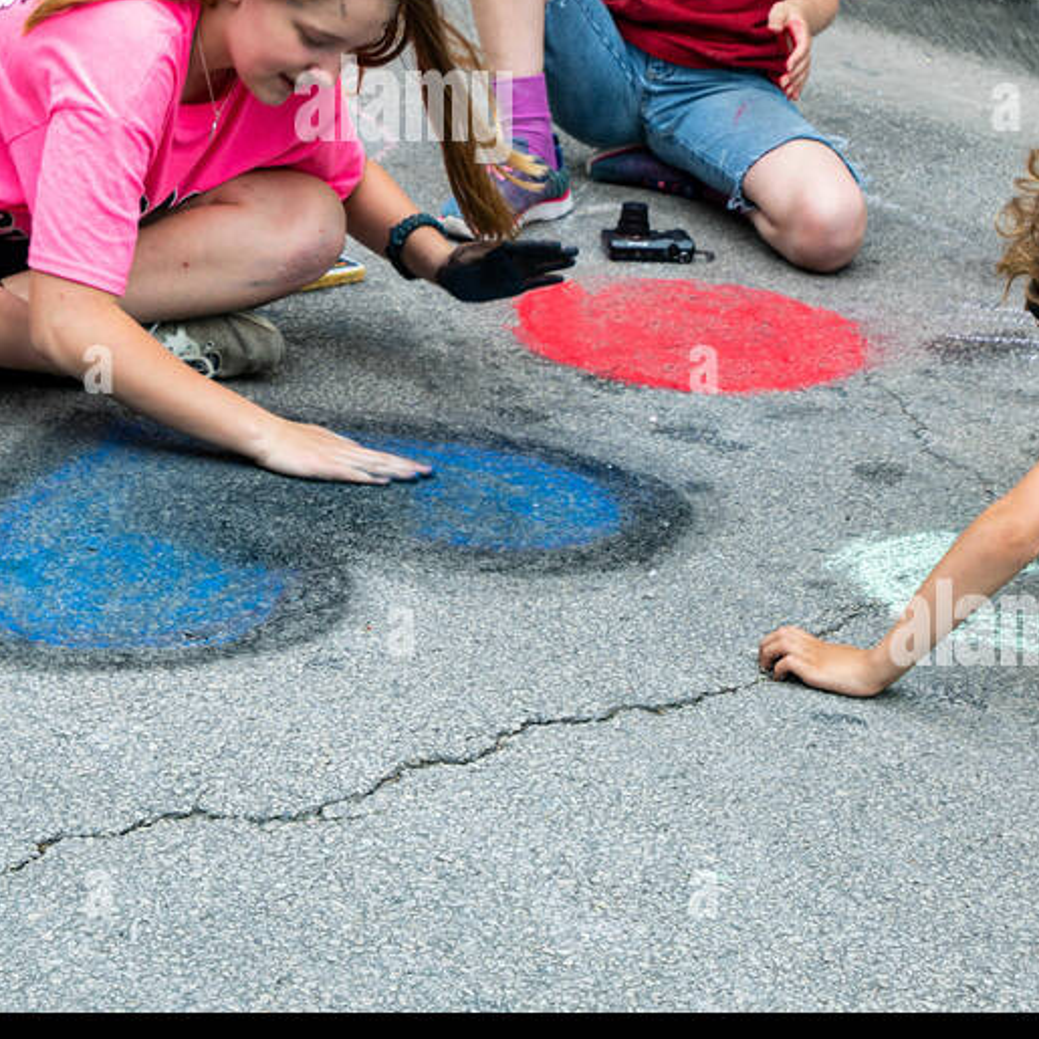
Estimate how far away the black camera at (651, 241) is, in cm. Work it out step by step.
Edge pixels: (600, 241), (695, 243)
True size ~ 15.3 cm
Size in the image = sqrt((695 - 600)**2 + (243 - 241)**2) = 95 px
Focal length ~ 2750 px
Depth = focal length * true size / size in the image = 2750 * 15.3 / 95 = 442.9 cm
